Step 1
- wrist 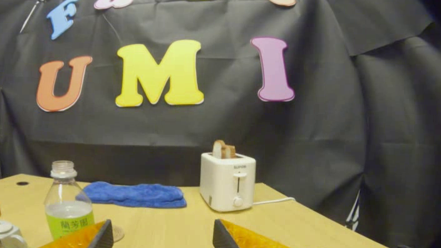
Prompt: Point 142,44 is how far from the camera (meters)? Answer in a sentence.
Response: Seen from the camera, point 142,44 lies at a depth of 0.788 meters.

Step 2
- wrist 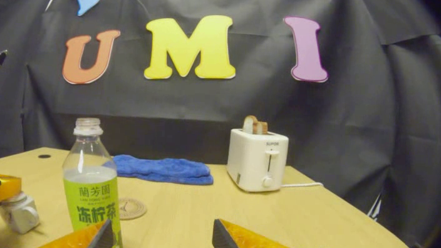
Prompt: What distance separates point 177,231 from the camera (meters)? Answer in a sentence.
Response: From where the picture was taken, point 177,231 is about 0.290 meters away.

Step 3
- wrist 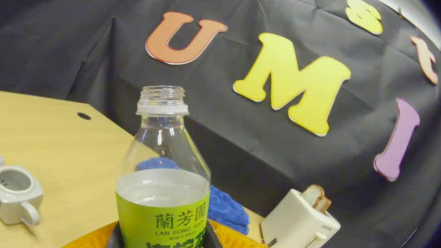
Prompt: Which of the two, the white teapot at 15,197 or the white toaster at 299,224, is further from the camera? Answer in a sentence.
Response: Depth comparison of the white teapot at 15,197 and the white toaster at 299,224: the farther is the white toaster.

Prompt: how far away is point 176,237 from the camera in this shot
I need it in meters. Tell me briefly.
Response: The camera sees point 176,237 at a depth of 0.096 meters.

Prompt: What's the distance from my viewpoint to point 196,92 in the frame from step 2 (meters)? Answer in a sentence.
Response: The camera sees point 196,92 in the frame from step 2 at a depth of 0.732 meters.

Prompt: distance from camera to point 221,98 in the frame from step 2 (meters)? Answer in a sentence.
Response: Point 221,98 in the frame from step 2 has a depth from the camera of 0.723 meters.

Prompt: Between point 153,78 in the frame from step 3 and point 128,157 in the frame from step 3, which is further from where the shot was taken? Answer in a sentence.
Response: Of the pair point 128,157 in the frame from step 3 and point 153,78 in the frame from step 3, the one farther out is point 153,78 in the frame from step 3.

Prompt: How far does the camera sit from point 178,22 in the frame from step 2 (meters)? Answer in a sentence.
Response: Point 178,22 in the frame from step 2 sits 0.756 meters from the camera.

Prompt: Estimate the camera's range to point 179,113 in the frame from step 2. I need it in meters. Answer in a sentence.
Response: From the look of it, point 179,113 in the frame from step 2 is 0.729 meters from the camera.

